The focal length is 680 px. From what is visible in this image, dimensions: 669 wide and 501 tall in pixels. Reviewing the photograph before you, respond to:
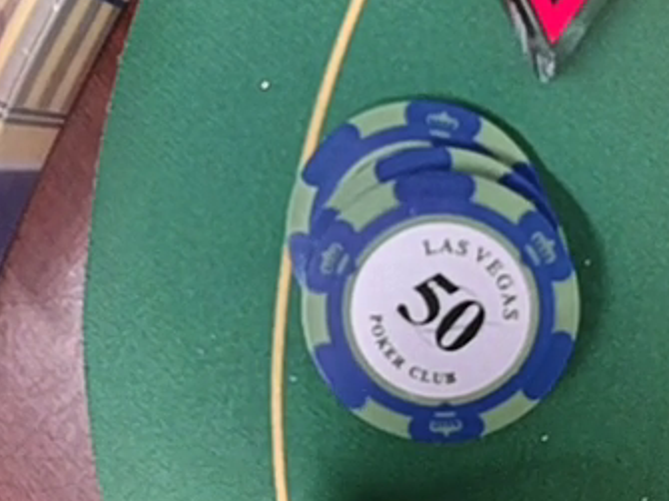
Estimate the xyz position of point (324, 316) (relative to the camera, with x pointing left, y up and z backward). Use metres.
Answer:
(0.001, -0.009, -0.097)

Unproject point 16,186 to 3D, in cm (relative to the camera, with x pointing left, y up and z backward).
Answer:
(5.5, 1.1, -10.9)

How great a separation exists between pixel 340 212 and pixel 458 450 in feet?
0.144

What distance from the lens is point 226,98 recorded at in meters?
0.106

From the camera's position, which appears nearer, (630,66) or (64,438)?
(630,66)

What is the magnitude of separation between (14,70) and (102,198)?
27mm

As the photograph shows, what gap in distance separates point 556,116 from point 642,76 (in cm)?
1.6

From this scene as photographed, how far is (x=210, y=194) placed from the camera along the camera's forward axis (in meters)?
0.108

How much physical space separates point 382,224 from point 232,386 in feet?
0.130

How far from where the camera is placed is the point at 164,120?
4.25 inches

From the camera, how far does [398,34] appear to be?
101mm

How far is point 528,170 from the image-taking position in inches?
3.81

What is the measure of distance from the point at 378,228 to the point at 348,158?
0.041 feet

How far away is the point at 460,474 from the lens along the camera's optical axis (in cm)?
10.7

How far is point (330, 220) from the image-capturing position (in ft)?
0.325

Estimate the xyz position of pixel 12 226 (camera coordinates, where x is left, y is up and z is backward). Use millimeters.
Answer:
(59, 4, -114)

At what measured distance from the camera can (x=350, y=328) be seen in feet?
0.315

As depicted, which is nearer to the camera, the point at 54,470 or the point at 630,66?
the point at 630,66

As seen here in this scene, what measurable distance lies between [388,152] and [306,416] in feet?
0.148

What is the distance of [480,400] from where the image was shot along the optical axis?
9.5 centimetres
